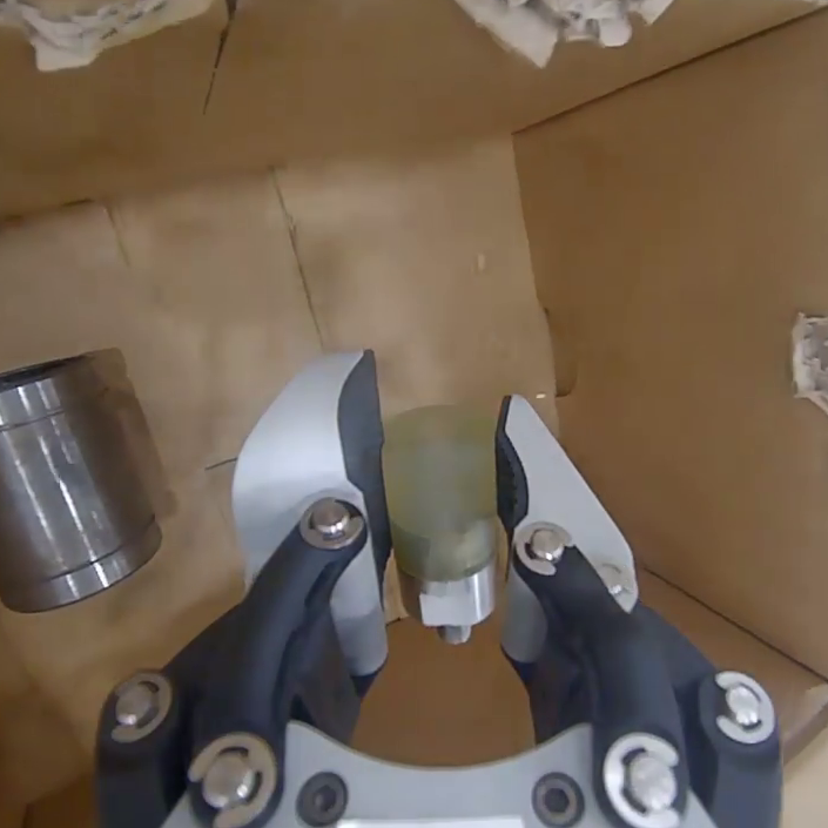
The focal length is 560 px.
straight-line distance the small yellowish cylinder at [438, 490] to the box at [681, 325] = 14.3 cm.
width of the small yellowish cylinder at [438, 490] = 2.1 cm.
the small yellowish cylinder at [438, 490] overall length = 4.7 cm.
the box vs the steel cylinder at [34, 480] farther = The box.
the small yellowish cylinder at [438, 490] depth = 11.0 cm.
